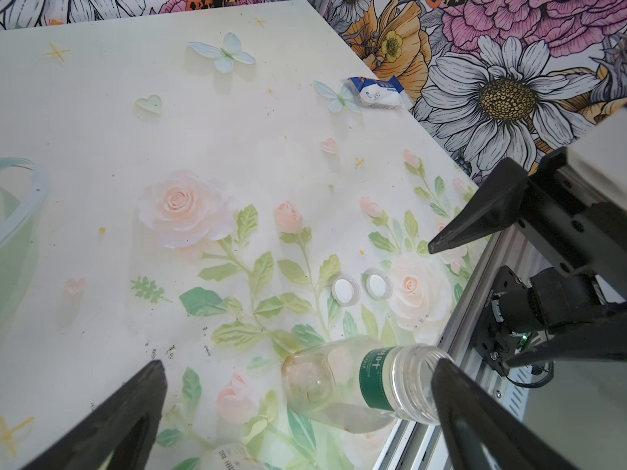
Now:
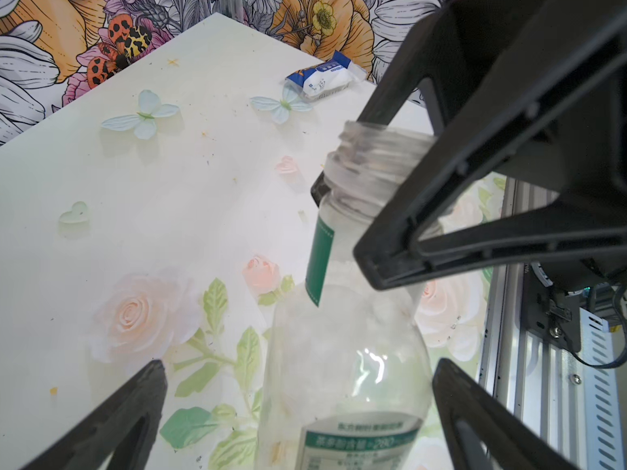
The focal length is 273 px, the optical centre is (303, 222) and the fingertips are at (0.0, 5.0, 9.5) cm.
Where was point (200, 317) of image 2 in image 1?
[232, 227]
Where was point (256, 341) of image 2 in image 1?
[271, 264]
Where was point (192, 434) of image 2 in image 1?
[204, 309]
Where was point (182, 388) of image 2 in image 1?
[204, 272]
